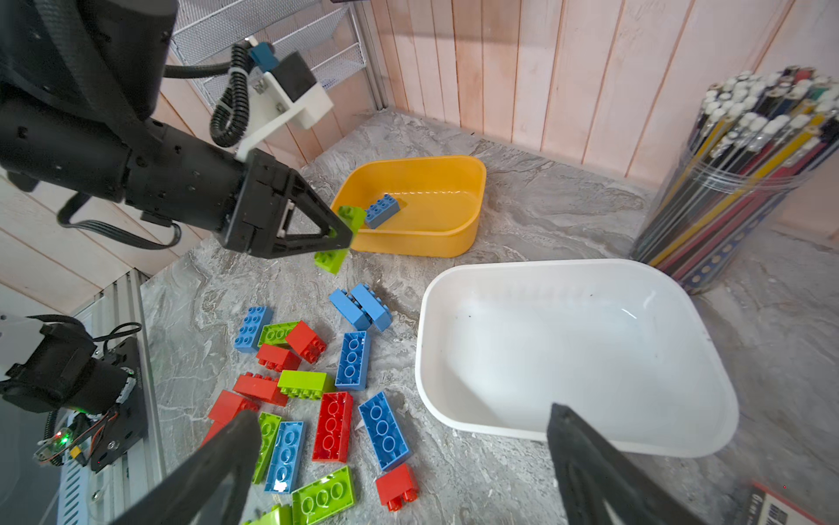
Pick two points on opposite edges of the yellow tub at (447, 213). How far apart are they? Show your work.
Actual size ≈ 24.8 cm
Opposite edges: (334, 200), (481, 208)
Apparent size = √((481 - 334)² + (208 - 200)²) = 147 px
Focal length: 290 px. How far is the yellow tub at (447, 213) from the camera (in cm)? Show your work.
Depth = focal length · actual size / apparent size = 290 · 24.8 / 147 = 48.9 cm
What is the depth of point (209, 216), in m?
0.20
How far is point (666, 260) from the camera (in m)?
0.31
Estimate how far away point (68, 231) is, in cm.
57.8
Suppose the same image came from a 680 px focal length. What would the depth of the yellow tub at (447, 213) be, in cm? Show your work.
Depth = focal length · actual size / apparent size = 680 · 24.8 / 147 = 114.7 cm
